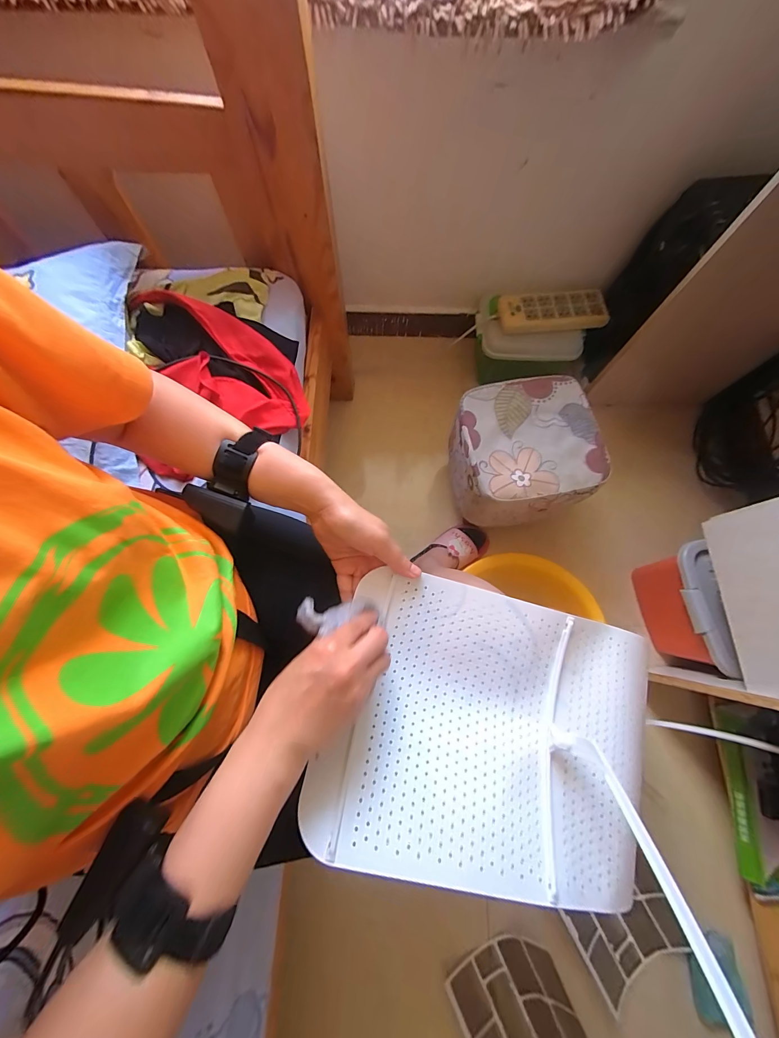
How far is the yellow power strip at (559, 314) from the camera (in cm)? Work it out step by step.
Edges: (495, 315), (606, 308)
Actual size ≈ 27.7 cm
Size in pixels = √((606 - 495)² + (315 - 308)²) = 111 px
Focal length ≈ 360 px
Depth = focal length × actual size / size in pixels = 360 × 27.7 / 111 = 89.8 cm
